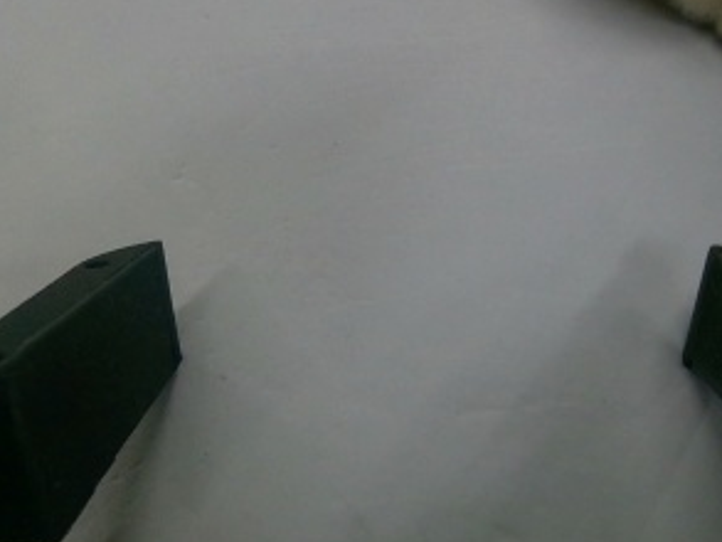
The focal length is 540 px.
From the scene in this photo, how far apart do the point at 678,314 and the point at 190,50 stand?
4.83 inches

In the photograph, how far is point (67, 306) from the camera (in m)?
0.068

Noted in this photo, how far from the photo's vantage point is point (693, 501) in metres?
0.084

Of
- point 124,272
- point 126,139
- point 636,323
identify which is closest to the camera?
point 124,272

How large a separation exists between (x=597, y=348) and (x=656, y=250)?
1.02 inches

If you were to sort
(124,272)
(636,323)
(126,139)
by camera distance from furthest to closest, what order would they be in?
(126,139)
(636,323)
(124,272)

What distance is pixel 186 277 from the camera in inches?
4.16

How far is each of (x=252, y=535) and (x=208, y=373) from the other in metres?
0.028

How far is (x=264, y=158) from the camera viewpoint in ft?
0.383

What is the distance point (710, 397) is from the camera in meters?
0.091

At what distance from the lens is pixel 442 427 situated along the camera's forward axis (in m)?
0.091

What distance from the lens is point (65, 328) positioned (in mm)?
66

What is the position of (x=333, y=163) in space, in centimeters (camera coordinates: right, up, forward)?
(-0.6, 2.3, 11.6)

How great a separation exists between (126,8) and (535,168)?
10.8cm

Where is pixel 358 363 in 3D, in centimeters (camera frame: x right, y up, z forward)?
(0.0, -1.7, 9.7)

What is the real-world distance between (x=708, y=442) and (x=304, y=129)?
100 millimetres

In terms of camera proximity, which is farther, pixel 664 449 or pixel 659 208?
pixel 659 208

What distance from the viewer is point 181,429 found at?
0.307ft

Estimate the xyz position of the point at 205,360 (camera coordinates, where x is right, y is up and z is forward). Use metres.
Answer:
(-0.028, -0.016, 0.098)

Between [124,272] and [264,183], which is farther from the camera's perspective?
[264,183]

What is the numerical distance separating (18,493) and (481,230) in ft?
0.277

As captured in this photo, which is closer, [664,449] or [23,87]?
[664,449]

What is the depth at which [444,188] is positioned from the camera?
0.368 ft
